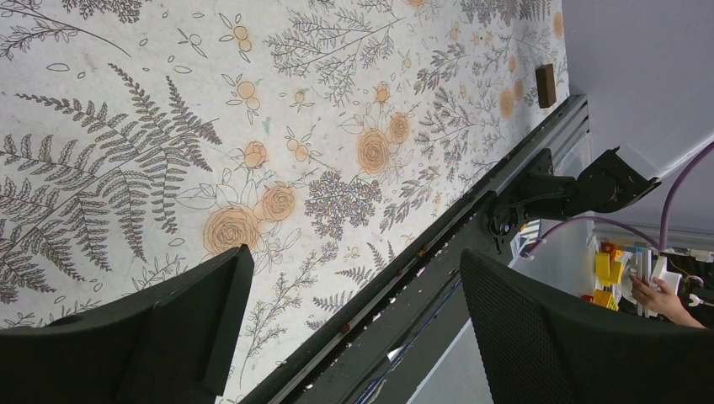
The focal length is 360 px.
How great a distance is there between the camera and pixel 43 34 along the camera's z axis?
0.175m

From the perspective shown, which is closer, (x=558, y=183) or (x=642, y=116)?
(x=558, y=183)

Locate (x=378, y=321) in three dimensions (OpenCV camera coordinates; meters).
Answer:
(0.019, 0.114, 0.357)

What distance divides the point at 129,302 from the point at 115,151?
14.8 cm

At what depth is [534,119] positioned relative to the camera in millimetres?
553

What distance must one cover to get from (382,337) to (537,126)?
1.398 ft

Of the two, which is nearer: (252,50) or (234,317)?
(234,317)

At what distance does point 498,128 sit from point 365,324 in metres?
0.313

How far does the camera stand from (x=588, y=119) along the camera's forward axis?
2.357 feet

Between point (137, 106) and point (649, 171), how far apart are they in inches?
19.80

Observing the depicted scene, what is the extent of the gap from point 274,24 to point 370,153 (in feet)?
0.426

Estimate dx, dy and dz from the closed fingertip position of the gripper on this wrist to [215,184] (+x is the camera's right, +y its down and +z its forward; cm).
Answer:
(-9.2, -3.3, 8.9)

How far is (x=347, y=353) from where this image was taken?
0.332m

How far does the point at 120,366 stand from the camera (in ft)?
0.223

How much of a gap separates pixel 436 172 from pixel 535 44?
0.993 ft

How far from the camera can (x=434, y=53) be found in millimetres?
378

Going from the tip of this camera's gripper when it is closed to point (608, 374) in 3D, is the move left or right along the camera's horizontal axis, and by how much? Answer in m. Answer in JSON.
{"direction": "right", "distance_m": 0.044}

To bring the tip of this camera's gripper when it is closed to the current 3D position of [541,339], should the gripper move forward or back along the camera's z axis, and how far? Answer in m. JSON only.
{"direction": "back", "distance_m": 0.067}

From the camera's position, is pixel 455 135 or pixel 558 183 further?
pixel 558 183

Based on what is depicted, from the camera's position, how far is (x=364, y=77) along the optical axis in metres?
0.316

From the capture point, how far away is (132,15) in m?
0.199

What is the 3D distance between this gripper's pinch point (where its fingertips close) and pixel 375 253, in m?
0.198

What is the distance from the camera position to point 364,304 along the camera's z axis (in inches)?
13.69

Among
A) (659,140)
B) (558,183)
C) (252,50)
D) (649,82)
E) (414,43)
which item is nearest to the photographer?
(252,50)

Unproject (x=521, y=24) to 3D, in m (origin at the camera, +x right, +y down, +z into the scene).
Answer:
(0.227, -0.252, 0.500)

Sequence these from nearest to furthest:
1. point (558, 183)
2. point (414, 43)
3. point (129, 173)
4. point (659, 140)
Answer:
1. point (129, 173)
2. point (414, 43)
3. point (659, 140)
4. point (558, 183)

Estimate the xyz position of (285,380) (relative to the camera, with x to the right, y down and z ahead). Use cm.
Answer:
(-6.0, 14.2, 29.2)
